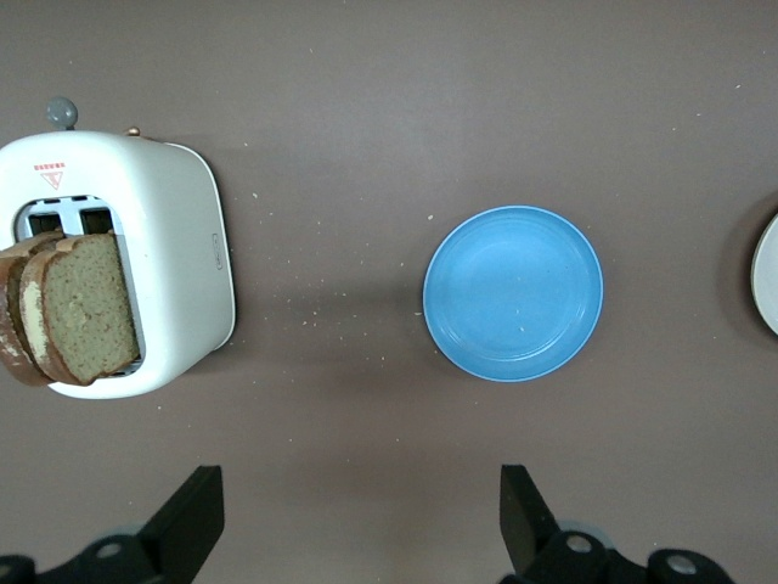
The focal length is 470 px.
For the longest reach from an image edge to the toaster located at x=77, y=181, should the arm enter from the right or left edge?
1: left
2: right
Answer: 2: right
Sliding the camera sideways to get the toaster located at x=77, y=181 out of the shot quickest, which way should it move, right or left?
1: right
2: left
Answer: 1: right
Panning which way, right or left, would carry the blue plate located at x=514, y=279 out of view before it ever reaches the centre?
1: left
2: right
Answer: 1: left
